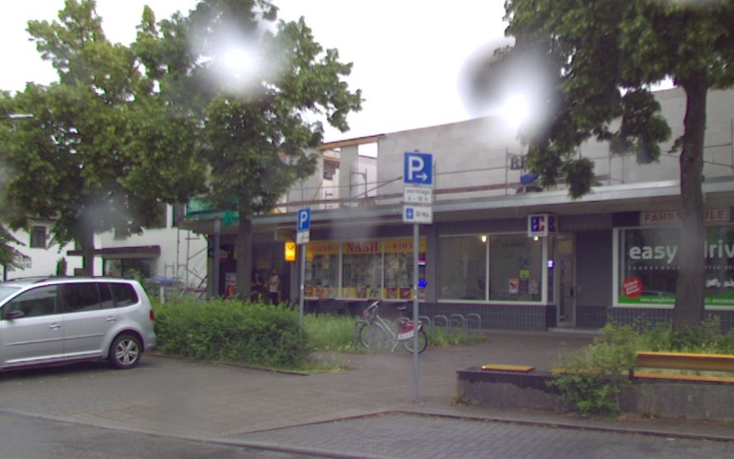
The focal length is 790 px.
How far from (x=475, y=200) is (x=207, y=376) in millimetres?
11510

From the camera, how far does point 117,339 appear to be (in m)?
14.1

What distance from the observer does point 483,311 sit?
23996 mm

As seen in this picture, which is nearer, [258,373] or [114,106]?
[258,373]

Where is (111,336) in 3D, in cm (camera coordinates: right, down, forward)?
(-452, 185, 1407)

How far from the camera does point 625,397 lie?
29.3ft

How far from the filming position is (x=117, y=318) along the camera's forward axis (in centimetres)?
1416

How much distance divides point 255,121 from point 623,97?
9.50m

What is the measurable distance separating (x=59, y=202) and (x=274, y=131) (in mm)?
10152

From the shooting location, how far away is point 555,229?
22.1m

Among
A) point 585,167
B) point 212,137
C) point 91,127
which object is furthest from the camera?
point 91,127

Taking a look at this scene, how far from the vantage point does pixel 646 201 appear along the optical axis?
65.1 feet

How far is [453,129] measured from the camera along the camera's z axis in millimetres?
24795

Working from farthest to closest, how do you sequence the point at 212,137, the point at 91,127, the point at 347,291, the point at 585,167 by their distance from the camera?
the point at 347,291, the point at 91,127, the point at 212,137, the point at 585,167

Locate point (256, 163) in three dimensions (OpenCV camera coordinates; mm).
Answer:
(-2765, -1607, 20089)

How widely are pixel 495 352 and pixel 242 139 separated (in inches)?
349

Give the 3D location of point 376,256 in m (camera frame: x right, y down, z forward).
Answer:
(0.35, 0.93, 27.48)

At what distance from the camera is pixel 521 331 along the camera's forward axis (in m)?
23.0

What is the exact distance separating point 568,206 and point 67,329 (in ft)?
43.5

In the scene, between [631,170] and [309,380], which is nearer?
[309,380]

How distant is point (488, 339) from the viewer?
20607mm

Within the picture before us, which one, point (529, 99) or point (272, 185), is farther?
point (272, 185)

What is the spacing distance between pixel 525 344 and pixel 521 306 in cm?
389
